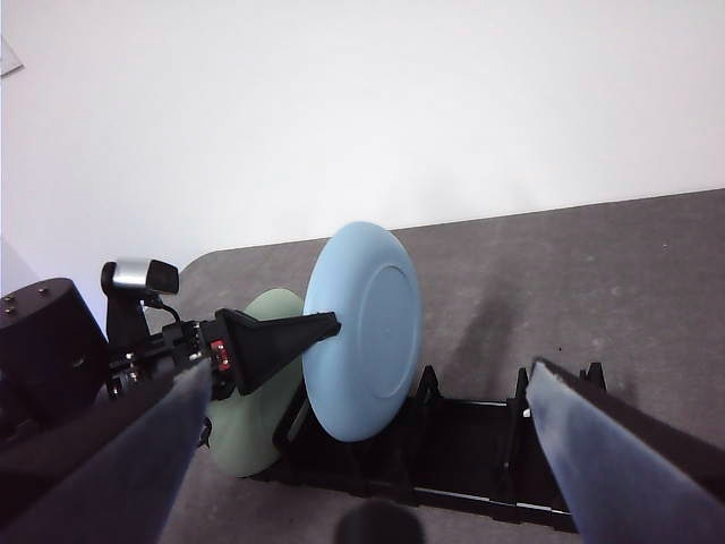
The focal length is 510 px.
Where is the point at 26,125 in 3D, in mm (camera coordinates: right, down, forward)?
(-724, -304, 1073)

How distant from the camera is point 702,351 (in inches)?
20.16

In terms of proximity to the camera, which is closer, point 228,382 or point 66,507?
point 66,507

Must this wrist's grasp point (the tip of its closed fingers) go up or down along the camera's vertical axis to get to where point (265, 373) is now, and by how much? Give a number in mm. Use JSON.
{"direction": "down", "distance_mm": 46}

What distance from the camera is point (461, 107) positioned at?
75.2 cm

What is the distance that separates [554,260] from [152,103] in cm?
74.7

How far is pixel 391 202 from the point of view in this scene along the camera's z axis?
903 millimetres

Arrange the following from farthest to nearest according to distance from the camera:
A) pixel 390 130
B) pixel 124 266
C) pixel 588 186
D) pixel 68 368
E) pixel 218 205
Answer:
pixel 218 205, pixel 390 130, pixel 588 186, pixel 124 266, pixel 68 368

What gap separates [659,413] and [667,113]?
40.2 cm

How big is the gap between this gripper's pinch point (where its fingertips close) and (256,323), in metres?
0.235

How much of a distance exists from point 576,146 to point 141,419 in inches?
29.44

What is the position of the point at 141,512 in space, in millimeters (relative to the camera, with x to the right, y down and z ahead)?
(-44, 46, 97)

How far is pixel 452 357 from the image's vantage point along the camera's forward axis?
628 millimetres

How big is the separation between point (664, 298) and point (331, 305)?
41.2 centimetres

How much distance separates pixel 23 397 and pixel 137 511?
0.299m

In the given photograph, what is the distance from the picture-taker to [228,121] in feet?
2.967

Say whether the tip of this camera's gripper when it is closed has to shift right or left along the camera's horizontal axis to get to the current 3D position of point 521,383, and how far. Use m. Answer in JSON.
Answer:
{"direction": "right", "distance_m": 0.137}

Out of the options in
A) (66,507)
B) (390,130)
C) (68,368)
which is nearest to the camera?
(66,507)

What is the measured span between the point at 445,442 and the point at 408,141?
481 millimetres

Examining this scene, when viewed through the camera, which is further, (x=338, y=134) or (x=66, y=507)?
(x=338, y=134)

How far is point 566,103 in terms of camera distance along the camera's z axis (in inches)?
27.56

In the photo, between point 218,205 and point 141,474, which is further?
point 218,205

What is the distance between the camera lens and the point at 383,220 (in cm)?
93.5

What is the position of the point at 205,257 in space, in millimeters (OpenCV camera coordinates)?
(-366, -27, 1128)

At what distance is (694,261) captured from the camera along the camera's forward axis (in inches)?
23.92

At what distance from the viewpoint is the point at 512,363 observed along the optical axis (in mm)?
589

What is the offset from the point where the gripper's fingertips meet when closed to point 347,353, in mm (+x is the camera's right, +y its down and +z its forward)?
(-19, 37, 255)
